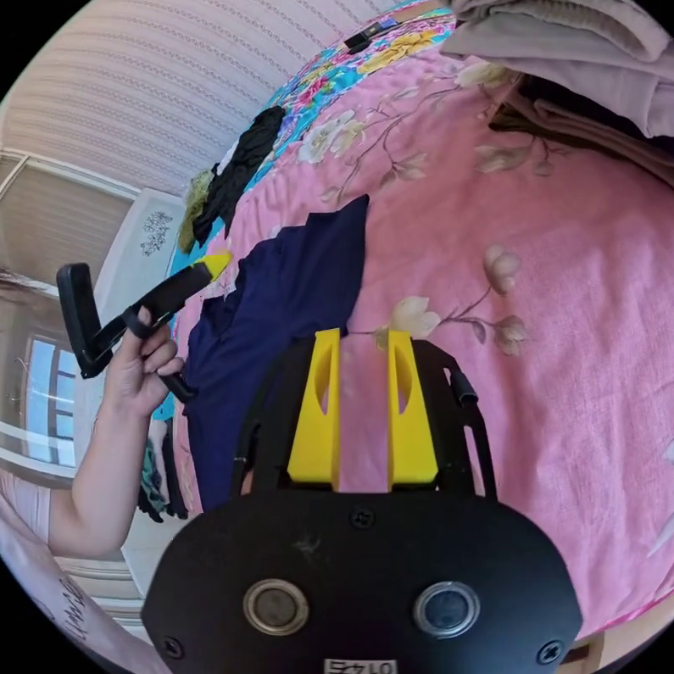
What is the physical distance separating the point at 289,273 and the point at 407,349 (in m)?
0.206

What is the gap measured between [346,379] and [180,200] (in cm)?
195.9

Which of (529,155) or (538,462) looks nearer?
(538,462)

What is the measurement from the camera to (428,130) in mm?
173

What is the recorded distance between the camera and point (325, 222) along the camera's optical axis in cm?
24.5

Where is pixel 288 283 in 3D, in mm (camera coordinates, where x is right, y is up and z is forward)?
(-57, 61, 271)

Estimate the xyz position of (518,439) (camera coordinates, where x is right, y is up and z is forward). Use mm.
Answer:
(96, -56, 98)

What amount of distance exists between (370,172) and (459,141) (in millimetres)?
99

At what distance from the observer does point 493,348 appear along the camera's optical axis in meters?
0.118

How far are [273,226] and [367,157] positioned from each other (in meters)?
0.184

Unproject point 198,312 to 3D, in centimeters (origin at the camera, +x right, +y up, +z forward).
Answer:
(-35.3, 6.0, 55.5)

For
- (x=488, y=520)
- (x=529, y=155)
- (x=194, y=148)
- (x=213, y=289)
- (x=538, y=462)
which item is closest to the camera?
(x=488, y=520)

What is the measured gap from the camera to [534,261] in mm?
106

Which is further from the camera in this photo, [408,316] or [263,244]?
[263,244]

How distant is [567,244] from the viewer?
0.092 meters

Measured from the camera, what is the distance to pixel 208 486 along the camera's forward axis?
380mm

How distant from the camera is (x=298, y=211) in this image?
30.4 centimetres

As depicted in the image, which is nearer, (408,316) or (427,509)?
(427,509)

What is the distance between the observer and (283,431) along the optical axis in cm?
7.2

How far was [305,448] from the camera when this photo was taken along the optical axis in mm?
67

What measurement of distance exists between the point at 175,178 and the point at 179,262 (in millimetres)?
769

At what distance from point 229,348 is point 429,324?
0.333 m

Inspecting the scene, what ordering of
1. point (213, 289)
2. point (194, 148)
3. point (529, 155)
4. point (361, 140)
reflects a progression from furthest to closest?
1. point (194, 148)
2. point (213, 289)
3. point (361, 140)
4. point (529, 155)
